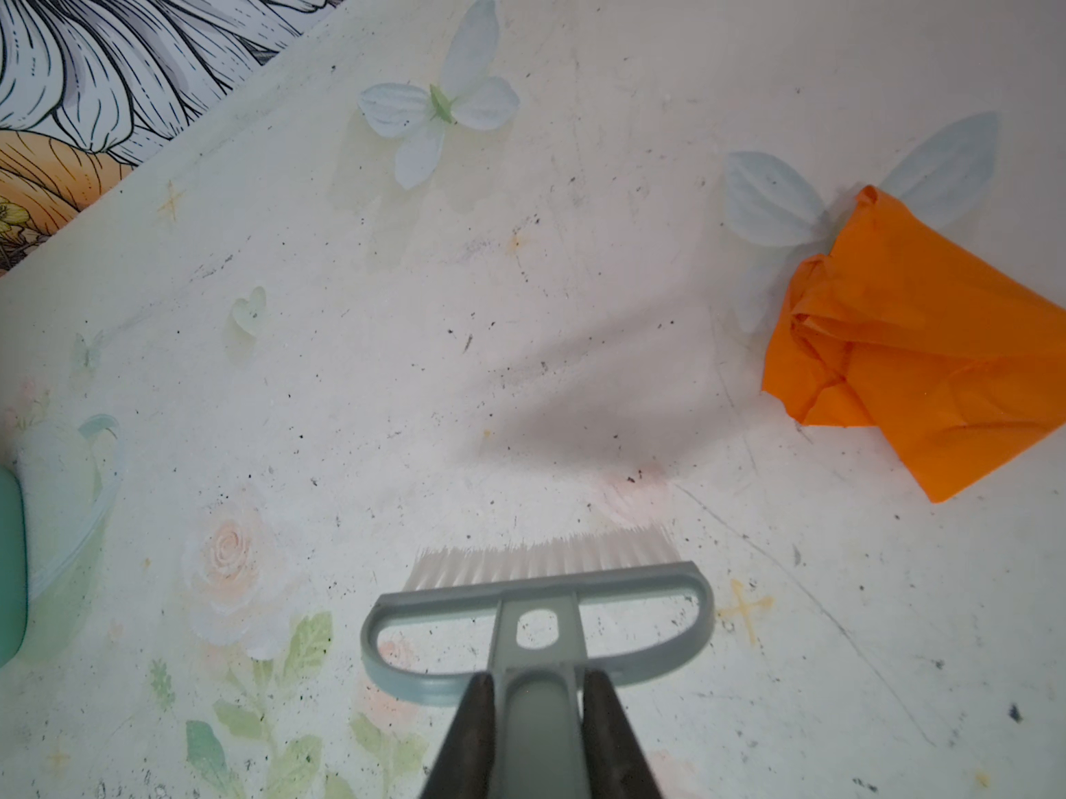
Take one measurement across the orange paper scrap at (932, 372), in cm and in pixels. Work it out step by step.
Physical span ~ 7.6 cm
Edge pixels: (889, 440), (999, 271)
Span in pixels = sqrt((999 - 889)**2 + (440 - 271)**2) = 202 px
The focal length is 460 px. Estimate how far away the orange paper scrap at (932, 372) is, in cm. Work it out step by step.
Distance = focal length * physical span / span in pixels = 460 * 7.6 / 202 = 17.3 cm
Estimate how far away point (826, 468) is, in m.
0.20
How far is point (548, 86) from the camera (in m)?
0.26
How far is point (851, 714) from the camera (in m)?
0.19
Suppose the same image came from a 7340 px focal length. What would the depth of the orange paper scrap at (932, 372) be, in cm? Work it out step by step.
Distance = focal length * physical span / span in pixels = 7340 * 7.6 / 202 = 276.2 cm
